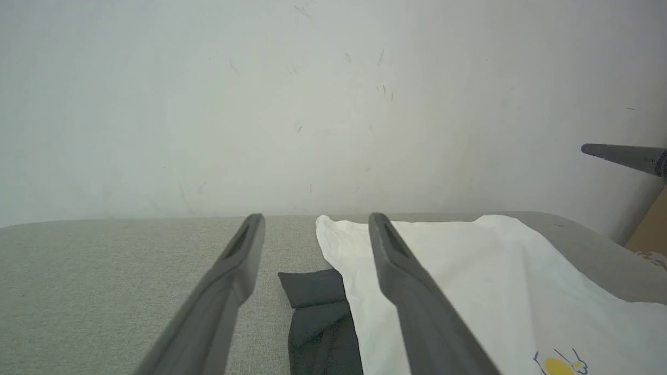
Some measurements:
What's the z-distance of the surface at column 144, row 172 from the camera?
50.8 cm
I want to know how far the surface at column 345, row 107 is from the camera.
51.9 cm
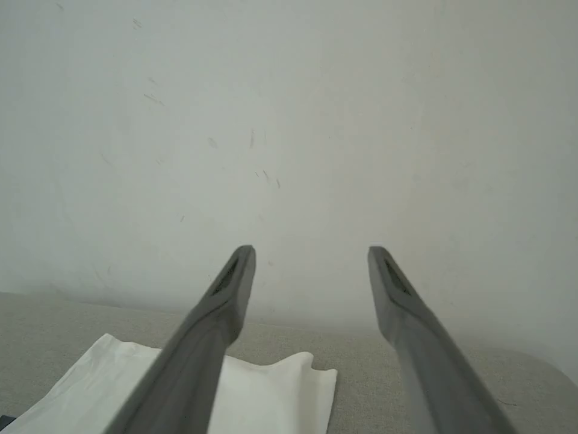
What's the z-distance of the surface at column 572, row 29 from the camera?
28.4 cm
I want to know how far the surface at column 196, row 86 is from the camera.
41.7 cm
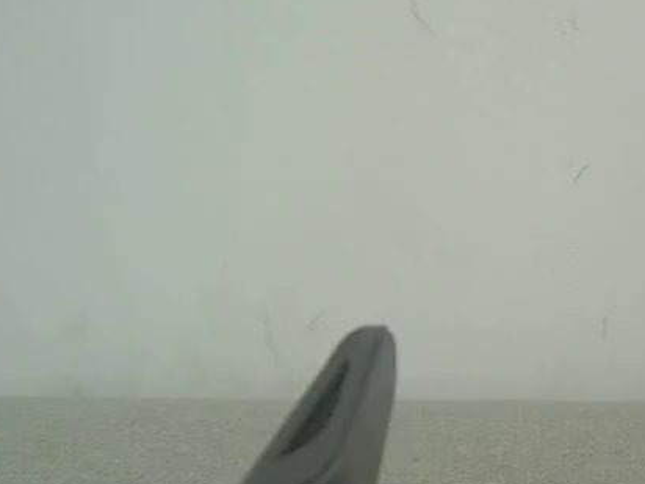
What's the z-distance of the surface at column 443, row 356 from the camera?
62.5 cm
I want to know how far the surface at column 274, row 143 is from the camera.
59.0 cm
